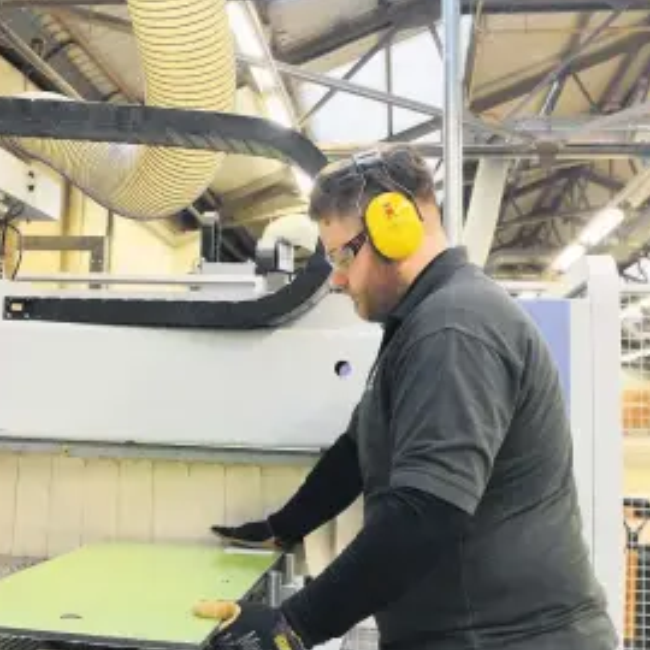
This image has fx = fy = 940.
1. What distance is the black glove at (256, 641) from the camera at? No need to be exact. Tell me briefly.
In this image, the depth of the black glove at (256, 641) is roughly 1.38 m.
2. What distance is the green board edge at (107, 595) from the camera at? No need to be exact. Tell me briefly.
In this image, the depth of the green board edge at (107, 595) is roughly 1.52 m.
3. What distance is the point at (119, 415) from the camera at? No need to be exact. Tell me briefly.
In this image, the depth of the point at (119, 415) is roughly 1.94 m.
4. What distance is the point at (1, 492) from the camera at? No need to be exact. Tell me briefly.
In this image, the depth of the point at (1, 492) is roughly 2.16 m.
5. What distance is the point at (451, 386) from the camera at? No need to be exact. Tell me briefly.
In this image, the depth of the point at (451, 386) is roughly 1.43 m.
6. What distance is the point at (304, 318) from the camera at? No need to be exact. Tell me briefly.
In this image, the depth of the point at (304, 318) is roughly 1.96 m.
